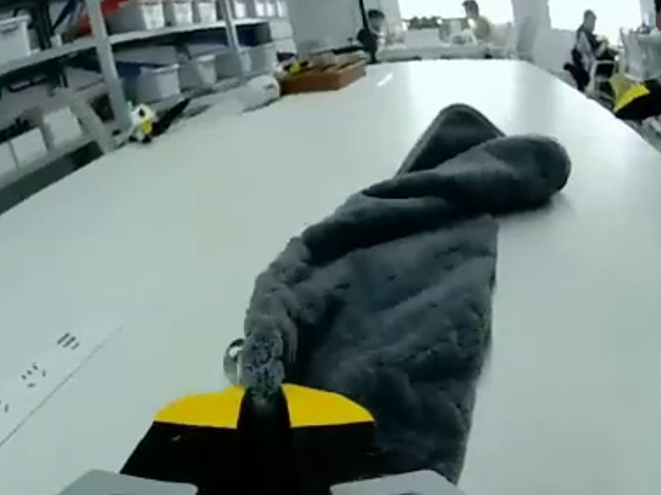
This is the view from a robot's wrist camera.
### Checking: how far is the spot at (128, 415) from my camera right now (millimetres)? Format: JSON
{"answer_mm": 170}

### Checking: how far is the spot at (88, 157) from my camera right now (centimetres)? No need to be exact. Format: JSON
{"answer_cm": 226}

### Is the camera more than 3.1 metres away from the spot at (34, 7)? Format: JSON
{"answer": false}

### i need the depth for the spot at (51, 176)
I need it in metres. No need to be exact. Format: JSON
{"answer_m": 1.98}

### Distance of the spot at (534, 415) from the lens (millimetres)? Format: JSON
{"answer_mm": 148}

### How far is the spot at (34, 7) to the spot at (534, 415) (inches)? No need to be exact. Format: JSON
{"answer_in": 122}

